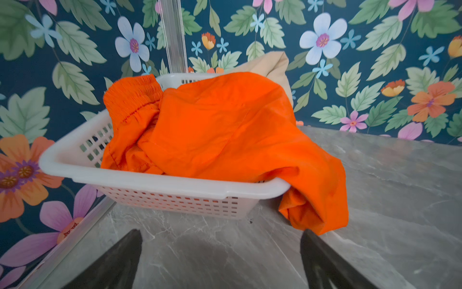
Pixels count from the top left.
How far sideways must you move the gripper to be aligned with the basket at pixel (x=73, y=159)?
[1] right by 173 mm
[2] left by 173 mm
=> [2] left by 173 mm
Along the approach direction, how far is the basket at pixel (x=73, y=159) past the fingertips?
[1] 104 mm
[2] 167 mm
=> [1] 104 mm
